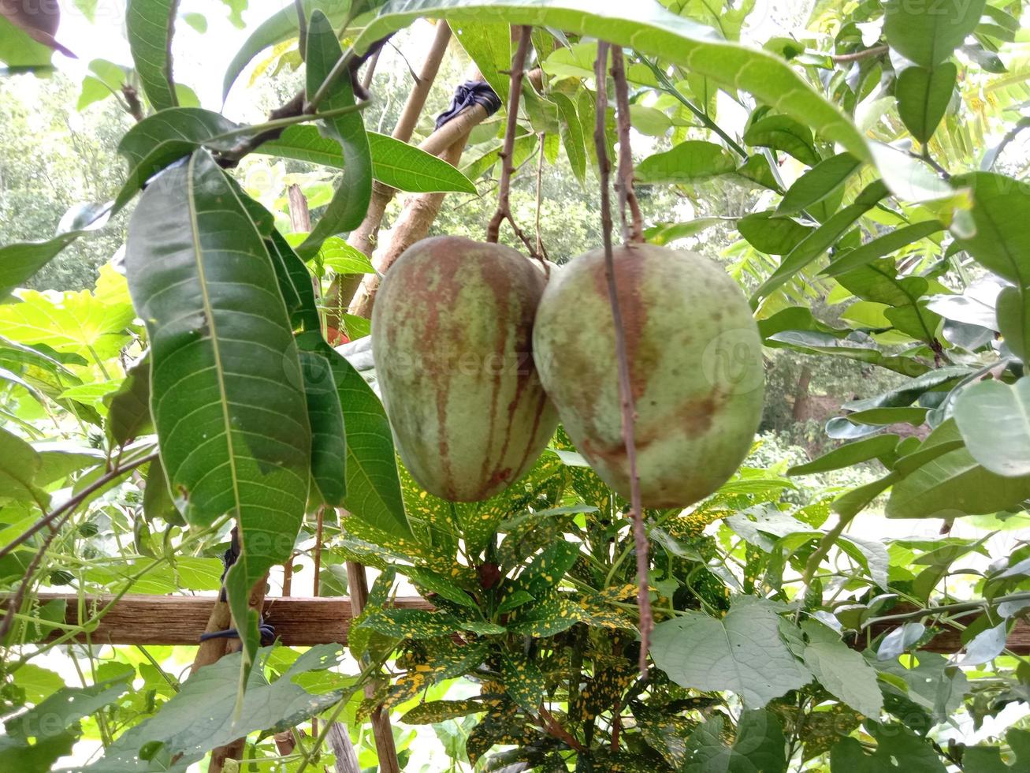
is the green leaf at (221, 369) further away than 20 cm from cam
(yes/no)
yes
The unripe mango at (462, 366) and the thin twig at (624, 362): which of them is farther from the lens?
The unripe mango is the more distant one.
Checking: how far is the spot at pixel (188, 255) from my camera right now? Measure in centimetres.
It's roughly 45.3 cm from the lens.
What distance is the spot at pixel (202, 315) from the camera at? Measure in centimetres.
The depth is 44.6 cm.
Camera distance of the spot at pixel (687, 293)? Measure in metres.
0.471 m, roughly.
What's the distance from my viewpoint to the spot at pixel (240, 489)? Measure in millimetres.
445 mm from the camera.
